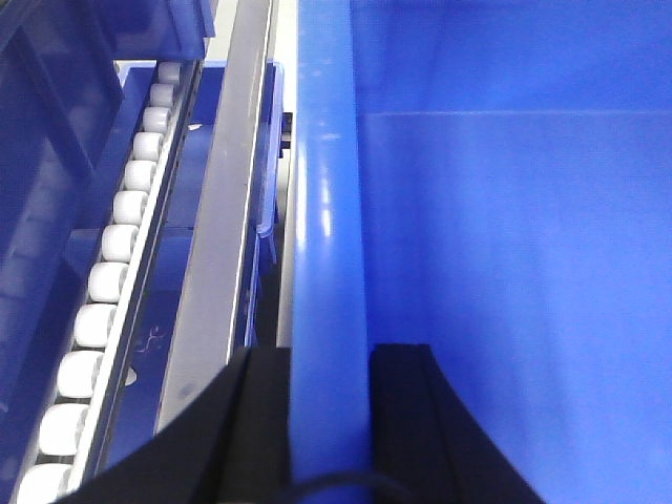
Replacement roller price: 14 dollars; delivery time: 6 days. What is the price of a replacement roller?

14 dollars

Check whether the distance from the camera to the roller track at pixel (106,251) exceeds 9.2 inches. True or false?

True.

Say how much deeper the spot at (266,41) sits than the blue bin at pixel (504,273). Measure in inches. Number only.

8.2

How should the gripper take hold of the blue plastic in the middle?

Close the jaws gently on either side of the raised blue edge, and check the grip is firm before lifting slowly.

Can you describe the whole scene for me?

This is a close-up view with a shiny blue vertical edge running down the middle and a broad blue surface to its right. On the left, a line of white rollers sits beside a grey rail, with darker blue surfaces around and beneath it. Dark parts of the gripper show at the bottom.

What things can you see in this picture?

I can see blue plastic surfaces that look like bins, a row of white rollers, a grey metal rail and the dark gripper at the bottom.

